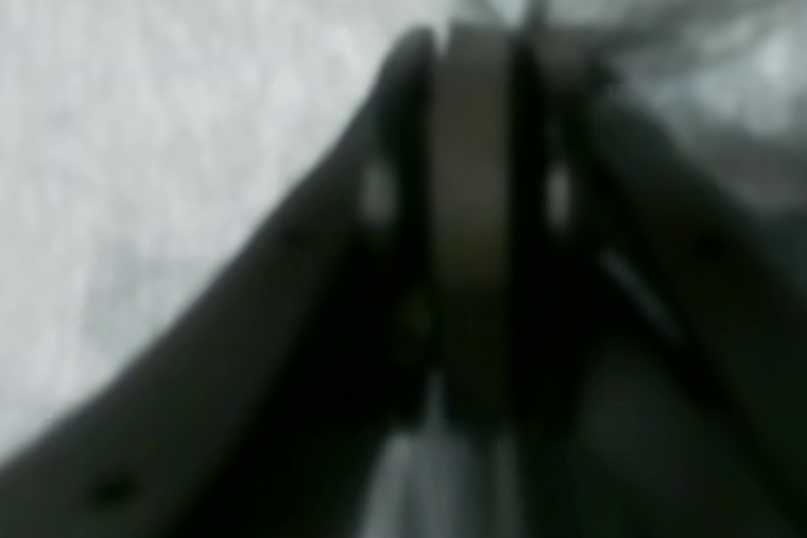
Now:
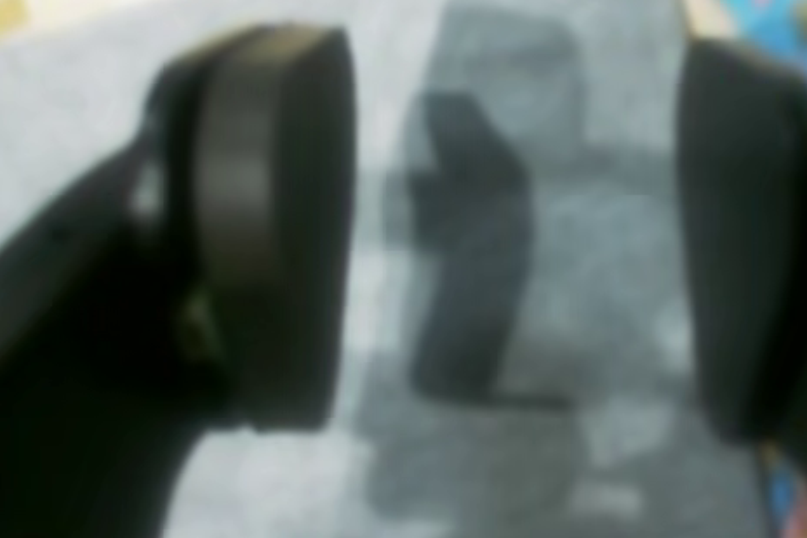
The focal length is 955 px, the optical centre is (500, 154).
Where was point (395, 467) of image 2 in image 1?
hidden
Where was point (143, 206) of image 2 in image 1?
on the gripper
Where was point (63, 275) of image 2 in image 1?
on the gripper
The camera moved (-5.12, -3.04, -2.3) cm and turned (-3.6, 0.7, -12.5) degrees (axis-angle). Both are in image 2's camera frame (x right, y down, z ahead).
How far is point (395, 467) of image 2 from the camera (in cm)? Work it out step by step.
Same point in image 1: hidden, so can't triangulate
Depth ≈ 15.2 cm
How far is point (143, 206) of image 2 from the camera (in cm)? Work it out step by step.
Same point in image 1: it moves with the camera, so can't triangulate
Depth ≈ 8.2 cm
